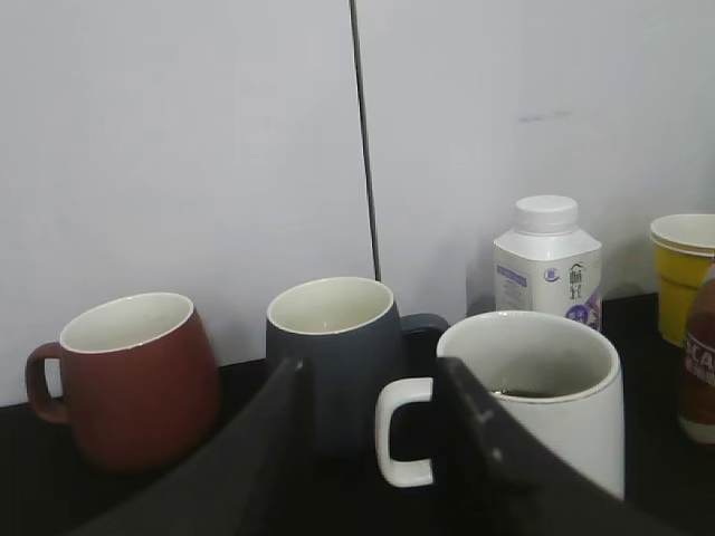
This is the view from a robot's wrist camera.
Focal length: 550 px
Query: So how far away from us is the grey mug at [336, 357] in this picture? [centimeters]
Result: approximately 30.2 cm
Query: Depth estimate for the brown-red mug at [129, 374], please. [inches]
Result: approximately 12.2 in
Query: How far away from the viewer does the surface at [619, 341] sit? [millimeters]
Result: approximately 422 mm
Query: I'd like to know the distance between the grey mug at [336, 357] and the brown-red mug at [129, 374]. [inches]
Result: approximately 4.6 in
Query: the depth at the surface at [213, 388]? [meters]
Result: approximately 0.361 m
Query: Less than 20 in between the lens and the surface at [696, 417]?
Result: yes
